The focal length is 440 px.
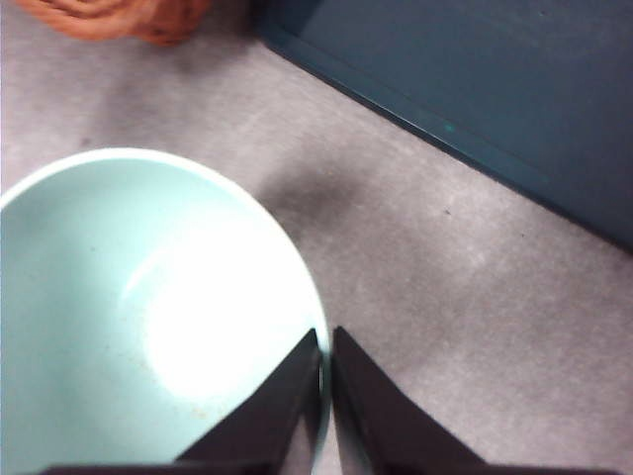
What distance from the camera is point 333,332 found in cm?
11.8

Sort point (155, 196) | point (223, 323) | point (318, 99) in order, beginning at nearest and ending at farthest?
point (155, 196) < point (223, 323) < point (318, 99)

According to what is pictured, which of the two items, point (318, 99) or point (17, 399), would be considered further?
point (318, 99)

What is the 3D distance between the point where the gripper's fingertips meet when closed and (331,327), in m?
0.087

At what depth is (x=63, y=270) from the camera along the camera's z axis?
15.1 cm

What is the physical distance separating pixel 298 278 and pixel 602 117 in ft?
0.577

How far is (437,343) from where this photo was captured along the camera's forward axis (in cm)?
20.0

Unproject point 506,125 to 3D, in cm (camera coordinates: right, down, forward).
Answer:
(8.5, -5.2, 20.9)

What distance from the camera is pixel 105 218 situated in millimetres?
146

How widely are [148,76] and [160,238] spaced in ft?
0.437

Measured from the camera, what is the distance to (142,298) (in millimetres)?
166

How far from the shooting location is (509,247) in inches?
7.97

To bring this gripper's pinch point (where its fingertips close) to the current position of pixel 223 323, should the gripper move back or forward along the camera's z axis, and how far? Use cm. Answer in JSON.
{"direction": "forward", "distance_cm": 3.9}

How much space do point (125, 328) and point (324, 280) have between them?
89 millimetres

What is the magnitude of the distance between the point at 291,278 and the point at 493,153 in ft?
0.386

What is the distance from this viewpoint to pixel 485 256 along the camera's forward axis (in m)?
0.204

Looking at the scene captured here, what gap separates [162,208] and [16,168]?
0.532 ft

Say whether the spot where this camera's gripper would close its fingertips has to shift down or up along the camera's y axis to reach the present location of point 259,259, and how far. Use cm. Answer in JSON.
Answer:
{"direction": "up", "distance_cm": 2.1}

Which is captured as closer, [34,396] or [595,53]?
[34,396]

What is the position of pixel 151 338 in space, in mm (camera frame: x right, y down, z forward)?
(-64, 38, 165)

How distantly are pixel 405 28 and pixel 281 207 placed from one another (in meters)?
0.110

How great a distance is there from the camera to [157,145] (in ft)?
0.788

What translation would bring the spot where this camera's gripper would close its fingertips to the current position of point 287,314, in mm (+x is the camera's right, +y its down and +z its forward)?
(-14, -3, 28)

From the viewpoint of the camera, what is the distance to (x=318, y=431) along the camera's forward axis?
4.17 inches

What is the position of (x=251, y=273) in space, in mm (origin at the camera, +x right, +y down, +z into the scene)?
(-26, 13, 157)

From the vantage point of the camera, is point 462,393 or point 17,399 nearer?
point 17,399

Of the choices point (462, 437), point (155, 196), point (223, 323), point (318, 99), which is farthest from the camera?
point (318, 99)
